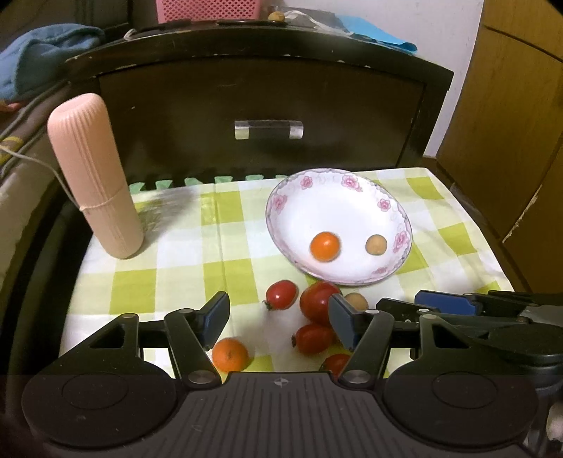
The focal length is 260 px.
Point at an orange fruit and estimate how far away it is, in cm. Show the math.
Position in the image: (325, 245)
Edge pixels: (309, 246), (340, 246)
Size in the image = 340 - 309 = 31 px
Real size ~ 3.3 cm
Distance = focal length * real size / size in the image = 260 * 3.3 / 31 = 27.7 cm
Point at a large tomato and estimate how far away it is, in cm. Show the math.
Position in the image: (313, 301)
Edge pixels: (312, 321), (324, 281)
Size in the image = sqrt((324 - 312)**2 + (321 - 281)**2) = 42 px
Real size ~ 3.9 cm
Distance = focal length * real size / size in the image = 260 * 3.9 / 42 = 24.1 cm
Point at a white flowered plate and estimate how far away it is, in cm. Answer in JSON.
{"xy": [315, 201], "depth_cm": 34.6}
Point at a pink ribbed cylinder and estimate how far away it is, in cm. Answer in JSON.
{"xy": [79, 128], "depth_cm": 14.3}
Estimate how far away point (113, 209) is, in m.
0.215
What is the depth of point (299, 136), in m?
0.326
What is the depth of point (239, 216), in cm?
33.0
